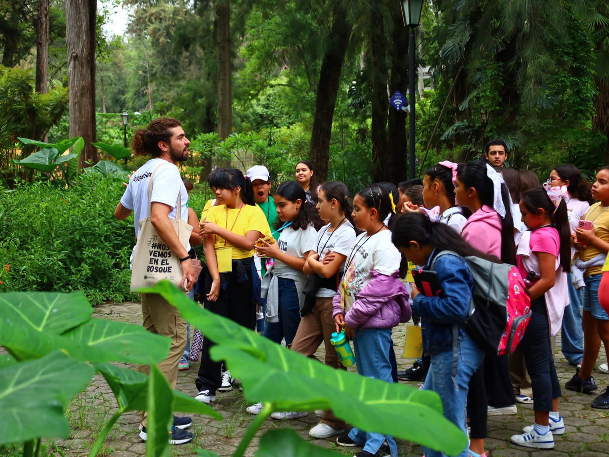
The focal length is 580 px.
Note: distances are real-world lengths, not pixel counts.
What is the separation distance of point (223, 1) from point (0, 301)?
14.7m

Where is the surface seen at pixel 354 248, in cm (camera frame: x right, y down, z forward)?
(32, 13, 376)

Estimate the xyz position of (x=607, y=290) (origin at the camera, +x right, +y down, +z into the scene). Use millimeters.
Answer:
(1607, 328, 3066)

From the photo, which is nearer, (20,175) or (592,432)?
(592,432)

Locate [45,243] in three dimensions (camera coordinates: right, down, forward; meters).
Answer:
(-3.80, 0.22, 8.46)

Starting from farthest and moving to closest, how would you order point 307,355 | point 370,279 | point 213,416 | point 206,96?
point 206,96, point 307,355, point 370,279, point 213,416

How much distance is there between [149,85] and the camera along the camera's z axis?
171 feet

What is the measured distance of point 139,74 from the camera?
184 ft

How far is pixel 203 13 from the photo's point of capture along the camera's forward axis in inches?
708

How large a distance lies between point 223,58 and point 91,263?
423 inches

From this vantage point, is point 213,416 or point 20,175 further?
point 20,175

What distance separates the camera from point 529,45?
29.9 feet

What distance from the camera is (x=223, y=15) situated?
58.2 feet

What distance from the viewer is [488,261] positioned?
121 inches

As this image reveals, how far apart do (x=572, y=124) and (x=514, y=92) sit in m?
1.22

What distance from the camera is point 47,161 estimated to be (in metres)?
11.7

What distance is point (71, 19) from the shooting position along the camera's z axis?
40.7ft

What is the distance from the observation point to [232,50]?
19898mm

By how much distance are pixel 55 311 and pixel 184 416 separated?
299 cm

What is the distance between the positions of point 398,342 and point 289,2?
33.2 ft

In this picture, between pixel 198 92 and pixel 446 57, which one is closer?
pixel 446 57

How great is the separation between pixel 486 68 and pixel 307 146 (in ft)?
32.5

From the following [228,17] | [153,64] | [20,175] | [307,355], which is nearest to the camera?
[307,355]
